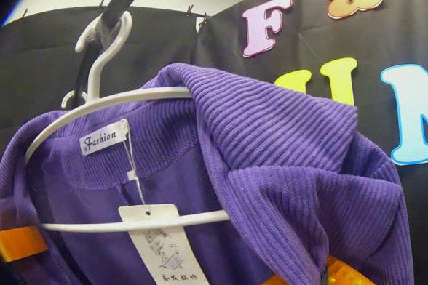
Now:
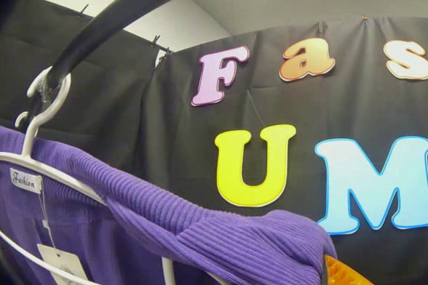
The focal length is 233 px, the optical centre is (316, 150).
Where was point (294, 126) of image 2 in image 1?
[354, 58]
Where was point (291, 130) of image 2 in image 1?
[352, 62]
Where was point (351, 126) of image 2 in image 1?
[414, 53]
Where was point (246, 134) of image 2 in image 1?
[306, 73]
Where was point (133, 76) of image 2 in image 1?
[176, 45]
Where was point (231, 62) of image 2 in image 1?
[275, 11]
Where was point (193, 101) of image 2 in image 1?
[245, 53]
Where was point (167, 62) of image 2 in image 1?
[208, 25]
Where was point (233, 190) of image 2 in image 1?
hidden
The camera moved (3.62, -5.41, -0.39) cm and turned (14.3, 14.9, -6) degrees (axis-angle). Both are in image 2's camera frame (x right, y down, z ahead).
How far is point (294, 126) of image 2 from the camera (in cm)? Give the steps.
Match in image 1: (354, 58)
Lens distortion: too large to triangulate
Depth ~ 80.6 cm
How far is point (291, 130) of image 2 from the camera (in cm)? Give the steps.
Match in image 1: (352, 62)
Lens distortion: too large to triangulate
Depth ~ 80.3 cm
